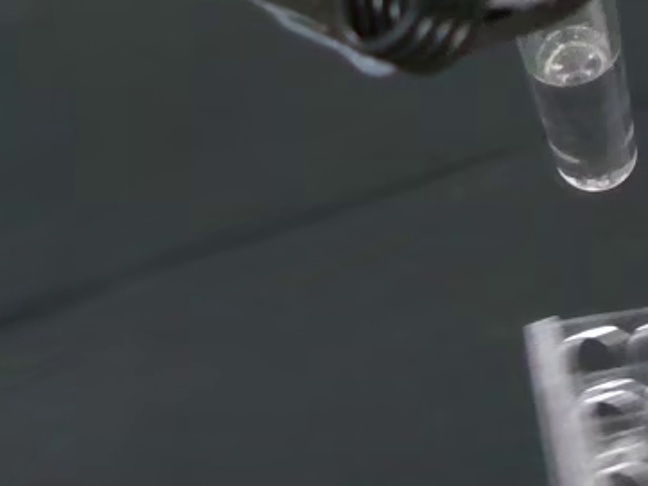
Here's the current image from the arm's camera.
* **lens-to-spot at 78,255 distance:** 0.581m
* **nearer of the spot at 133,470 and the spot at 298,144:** the spot at 133,470
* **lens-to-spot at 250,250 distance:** 0.542m
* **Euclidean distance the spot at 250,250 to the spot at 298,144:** 0.069m
